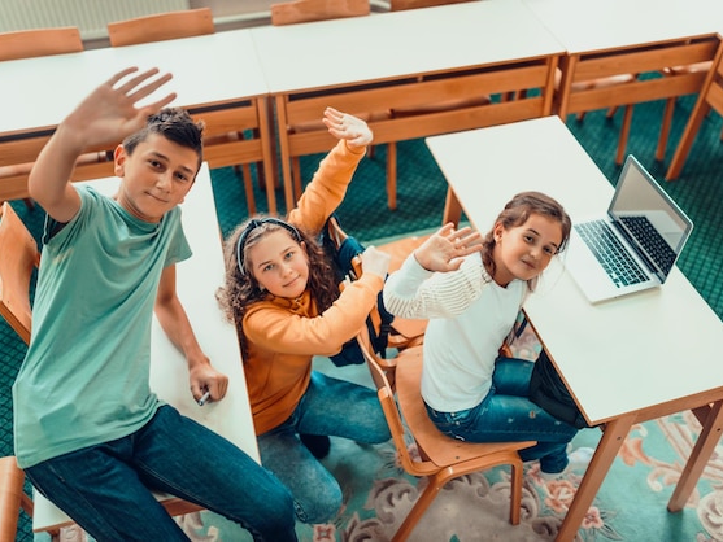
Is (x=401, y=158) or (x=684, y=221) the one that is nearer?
(x=684, y=221)

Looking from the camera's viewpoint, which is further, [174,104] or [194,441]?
[174,104]

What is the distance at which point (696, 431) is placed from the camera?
2257 mm

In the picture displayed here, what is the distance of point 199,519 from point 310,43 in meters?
1.77

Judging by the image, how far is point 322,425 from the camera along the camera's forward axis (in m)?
1.90

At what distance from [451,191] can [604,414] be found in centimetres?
106

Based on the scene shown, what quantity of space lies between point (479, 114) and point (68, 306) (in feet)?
6.26

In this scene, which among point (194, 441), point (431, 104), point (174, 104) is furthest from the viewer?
point (431, 104)

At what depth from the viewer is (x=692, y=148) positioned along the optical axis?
3331 mm

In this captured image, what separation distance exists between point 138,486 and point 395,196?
1.87 m

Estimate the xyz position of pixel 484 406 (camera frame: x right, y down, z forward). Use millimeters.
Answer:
(311, 341, 1778)

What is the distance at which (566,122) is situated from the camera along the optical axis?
3.42m

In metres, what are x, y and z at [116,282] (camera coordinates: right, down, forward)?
(-0.52, 0.02, 1.51)

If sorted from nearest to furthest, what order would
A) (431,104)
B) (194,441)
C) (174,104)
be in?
1. (194,441)
2. (174,104)
3. (431,104)

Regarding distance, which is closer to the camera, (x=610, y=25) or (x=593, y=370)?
(x=593, y=370)

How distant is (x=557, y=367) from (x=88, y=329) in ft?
3.47

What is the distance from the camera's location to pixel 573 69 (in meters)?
2.77

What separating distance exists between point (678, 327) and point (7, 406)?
6.85ft

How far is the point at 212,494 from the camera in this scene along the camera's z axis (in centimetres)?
150

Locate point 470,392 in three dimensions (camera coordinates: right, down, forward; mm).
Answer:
(271, 301, 1755)

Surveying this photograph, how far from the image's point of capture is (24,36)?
2629mm

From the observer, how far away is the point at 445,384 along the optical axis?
68.6 inches

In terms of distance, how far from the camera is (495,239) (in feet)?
5.58
